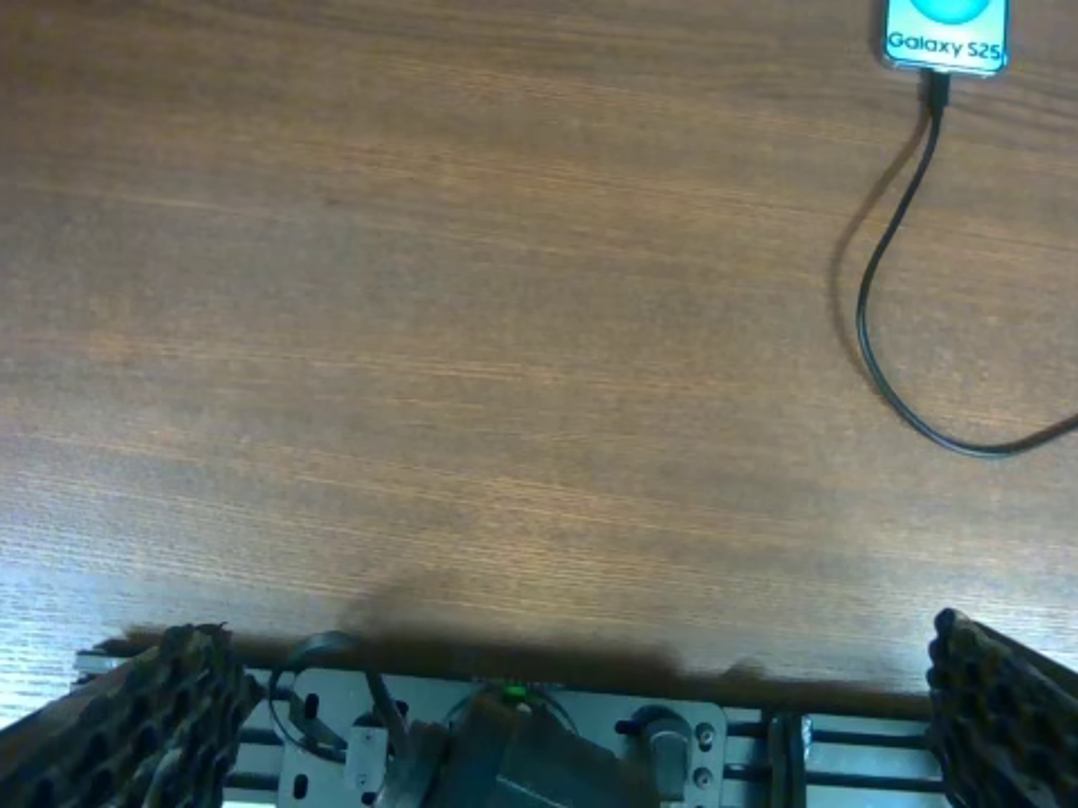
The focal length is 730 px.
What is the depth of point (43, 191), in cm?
36.4
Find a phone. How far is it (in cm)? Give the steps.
Location: (944, 34)
Edge pixels: (885, 38), (1007, 38)
Apparent size = 1007 − 885 = 122 px
True size ≈ 6.9 cm
Depth = focal length × true size ÷ apparent size = 730 × 6.9 ÷ 122 = 41.3 cm
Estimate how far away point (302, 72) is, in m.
0.380
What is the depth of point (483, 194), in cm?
38.2
